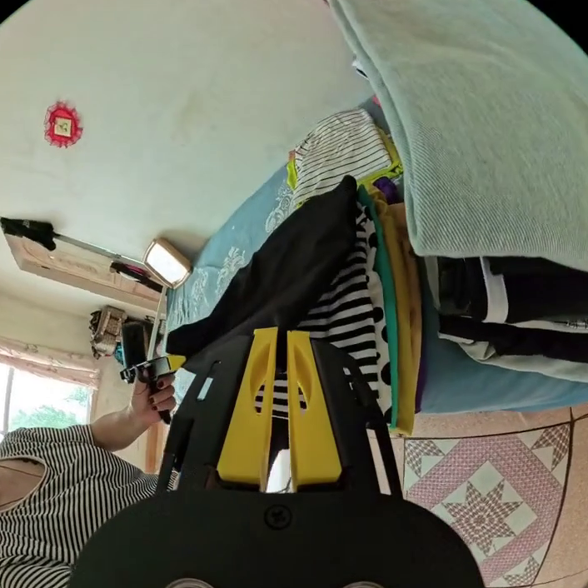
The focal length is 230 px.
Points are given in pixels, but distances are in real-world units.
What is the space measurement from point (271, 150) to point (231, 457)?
117.7cm

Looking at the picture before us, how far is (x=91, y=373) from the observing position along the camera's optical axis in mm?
2533

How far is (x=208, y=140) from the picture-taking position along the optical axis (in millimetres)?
914

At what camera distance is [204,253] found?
58.41 inches

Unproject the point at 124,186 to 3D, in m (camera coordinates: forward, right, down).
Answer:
(1.063, -0.937, -0.662)

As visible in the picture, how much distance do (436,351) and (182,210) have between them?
1.430 meters

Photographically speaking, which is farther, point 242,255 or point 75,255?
point 75,255

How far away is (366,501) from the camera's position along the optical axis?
0.131ft

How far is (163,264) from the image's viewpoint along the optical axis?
5.336ft

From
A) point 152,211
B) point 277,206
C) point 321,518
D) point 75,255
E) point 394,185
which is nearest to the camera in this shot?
point 321,518

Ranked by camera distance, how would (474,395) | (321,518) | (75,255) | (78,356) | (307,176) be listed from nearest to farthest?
(321,518) < (474,395) < (307,176) < (75,255) < (78,356)

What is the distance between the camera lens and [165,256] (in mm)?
1537

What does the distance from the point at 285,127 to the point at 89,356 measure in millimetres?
3832

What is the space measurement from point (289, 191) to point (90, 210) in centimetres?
135.3

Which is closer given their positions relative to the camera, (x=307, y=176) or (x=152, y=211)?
(x=307, y=176)

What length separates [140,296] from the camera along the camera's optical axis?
8.300 ft

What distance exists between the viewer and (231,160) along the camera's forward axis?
3.353 ft

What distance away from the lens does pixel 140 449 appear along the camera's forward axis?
264.6 centimetres

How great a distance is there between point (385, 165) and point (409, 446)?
3.268 ft

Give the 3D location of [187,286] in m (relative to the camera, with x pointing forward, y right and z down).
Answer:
(1.571, -0.753, -0.075)

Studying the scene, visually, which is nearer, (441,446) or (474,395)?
(474,395)

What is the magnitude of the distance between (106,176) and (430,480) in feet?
7.009

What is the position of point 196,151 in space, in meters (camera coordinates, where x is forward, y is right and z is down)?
(0.961, -0.438, -0.692)
